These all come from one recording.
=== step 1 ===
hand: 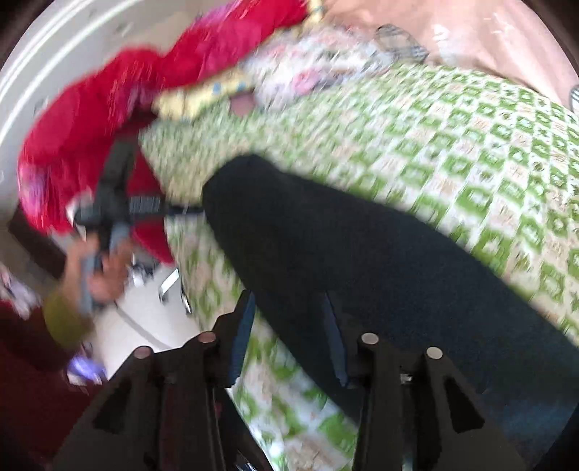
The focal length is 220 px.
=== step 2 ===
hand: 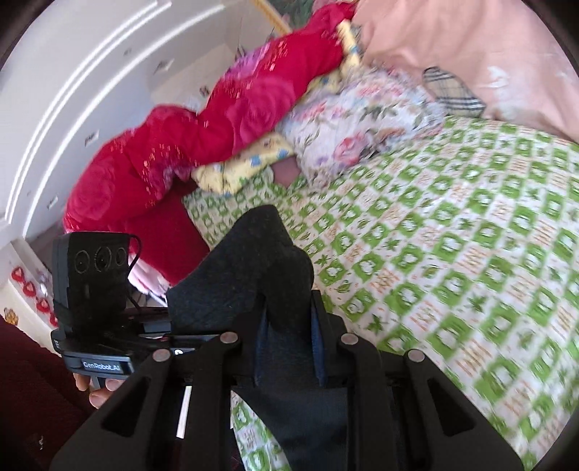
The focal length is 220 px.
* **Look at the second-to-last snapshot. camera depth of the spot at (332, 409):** 5.0 inches
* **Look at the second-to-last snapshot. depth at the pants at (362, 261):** 7.4 inches
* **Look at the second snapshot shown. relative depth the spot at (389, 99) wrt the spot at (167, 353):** 14.4 inches
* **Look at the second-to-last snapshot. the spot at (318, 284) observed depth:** 7.4 inches
